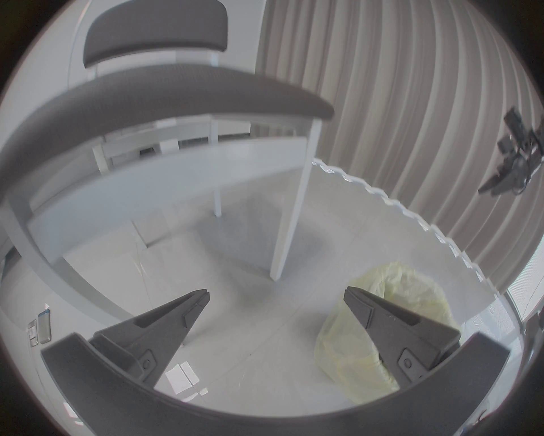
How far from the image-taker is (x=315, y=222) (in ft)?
2.52

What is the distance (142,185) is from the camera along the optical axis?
0.09 meters

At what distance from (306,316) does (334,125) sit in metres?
1.50

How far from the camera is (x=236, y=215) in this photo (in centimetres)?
73.0

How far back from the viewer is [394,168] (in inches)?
38.05

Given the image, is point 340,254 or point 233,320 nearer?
point 233,320

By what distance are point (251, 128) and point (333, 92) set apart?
1.21 metres

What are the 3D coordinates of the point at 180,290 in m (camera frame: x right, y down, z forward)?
(-0.295, 0.230, 0.400)

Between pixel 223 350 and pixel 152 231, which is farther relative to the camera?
pixel 152 231

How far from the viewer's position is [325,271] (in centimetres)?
53.2

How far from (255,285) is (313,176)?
43.98 inches

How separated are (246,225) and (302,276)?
340mm

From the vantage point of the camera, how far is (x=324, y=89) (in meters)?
1.03

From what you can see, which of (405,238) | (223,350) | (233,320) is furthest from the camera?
(405,238)

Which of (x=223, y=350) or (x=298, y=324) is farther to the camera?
(x=298, y=324)

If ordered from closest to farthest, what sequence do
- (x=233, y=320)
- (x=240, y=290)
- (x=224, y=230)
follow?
1. (x=233, y=320)
2. (x=240, y=290)
3. (x=224, y=230)

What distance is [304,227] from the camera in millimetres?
722

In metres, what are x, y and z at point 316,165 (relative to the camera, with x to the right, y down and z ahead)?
(0.463, -0.565, 1.467)

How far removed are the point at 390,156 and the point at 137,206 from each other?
4.668ft

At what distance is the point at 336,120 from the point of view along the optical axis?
1141 millimetres

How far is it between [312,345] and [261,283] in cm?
25.2

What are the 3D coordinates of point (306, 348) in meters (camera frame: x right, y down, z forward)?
(0.094, 0.359, 0.319)

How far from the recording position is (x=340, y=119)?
1098 millimetres
